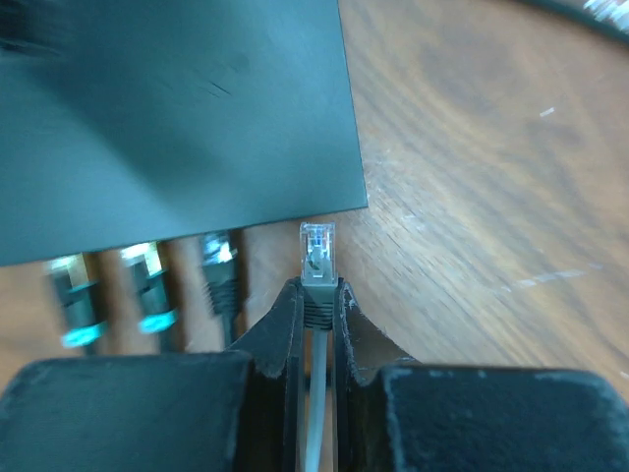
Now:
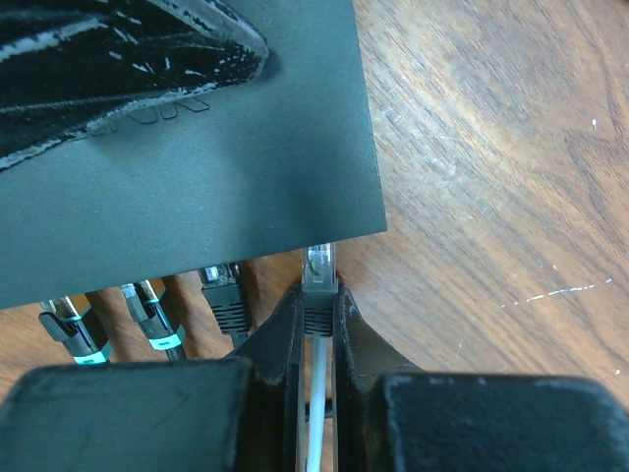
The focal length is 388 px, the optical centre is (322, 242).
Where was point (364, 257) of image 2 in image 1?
[355, 234]
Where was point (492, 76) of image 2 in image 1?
[457, 72]
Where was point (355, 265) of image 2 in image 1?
[347, 241]
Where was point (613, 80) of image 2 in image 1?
[559, 76]
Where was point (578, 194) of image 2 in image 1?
[548, 176]
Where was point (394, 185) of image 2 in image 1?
[380, 163]
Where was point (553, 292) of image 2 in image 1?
[542, 277]
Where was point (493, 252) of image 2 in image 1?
[477, 232]
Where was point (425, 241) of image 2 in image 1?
[411, 219]
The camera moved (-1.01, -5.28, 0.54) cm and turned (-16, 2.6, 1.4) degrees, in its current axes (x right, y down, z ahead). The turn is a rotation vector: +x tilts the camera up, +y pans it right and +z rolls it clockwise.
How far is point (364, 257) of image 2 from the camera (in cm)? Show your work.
In image 1: (355, 234)
Lens distortion: small
Without the rotation = (355, 234) rotated by (16, -2.6, -1.4) degrees = (337, 122)
Disparity in y = 122 − 257 = -135 px
Pixels from centre = 122 − 242 = -120 px
Depth = (focal length × move down − pixels from centre × move ahead) ÷ disparity = (388 × (-5.28) − (-120) × 0.54) ÷ (-135) = (-2048.64 − (-64.8)) ÷ (-135) = -1983.84 ÷ (-135) = 14.7 cm
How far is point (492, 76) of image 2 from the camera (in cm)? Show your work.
In image 1: (457, 72)
Lens distortion: small
Without the rotation = (457, 72) rotated by (16, -2.6, -1.4) degrees = (454, -79)
Disparity in y = -79 − 76 = -155 px
Pixels from centre = -79 − 242 = -321 px
Depth = (focal length × move down − pixels from centre × move ahead) ÷ disparity = (388 × (-5.28) − (-321) × 0.54) ÷ (-155) = (-2048.64 − (-173.34)) ÷ (-155) = -1875.3 ÷ (-155) = 12.1 cm
